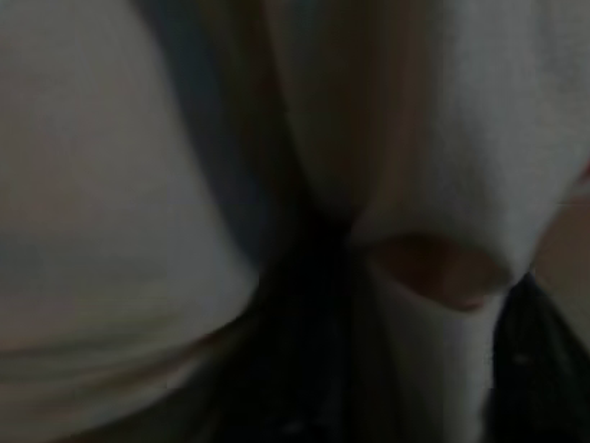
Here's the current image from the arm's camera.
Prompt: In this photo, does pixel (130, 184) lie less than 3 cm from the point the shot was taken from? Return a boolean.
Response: false

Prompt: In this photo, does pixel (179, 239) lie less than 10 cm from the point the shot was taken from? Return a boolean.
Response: true

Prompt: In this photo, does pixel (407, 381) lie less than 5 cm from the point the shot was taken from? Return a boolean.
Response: false

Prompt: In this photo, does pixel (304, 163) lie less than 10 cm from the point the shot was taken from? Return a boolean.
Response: true

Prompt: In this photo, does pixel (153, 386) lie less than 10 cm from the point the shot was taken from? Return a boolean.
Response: true

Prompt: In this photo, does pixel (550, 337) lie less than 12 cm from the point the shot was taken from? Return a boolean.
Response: true

